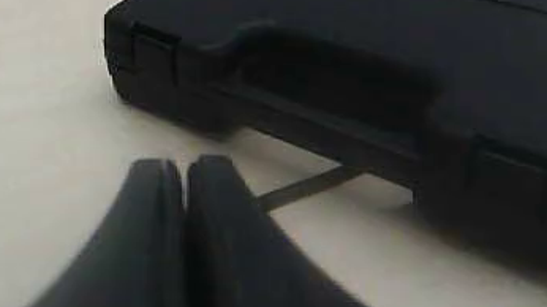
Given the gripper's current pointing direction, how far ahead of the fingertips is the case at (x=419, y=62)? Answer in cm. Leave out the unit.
23.1
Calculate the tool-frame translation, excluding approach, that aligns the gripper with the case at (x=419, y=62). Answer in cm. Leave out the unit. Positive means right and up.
(10.9, -6.2)
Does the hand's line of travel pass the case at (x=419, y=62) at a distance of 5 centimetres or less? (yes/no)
No
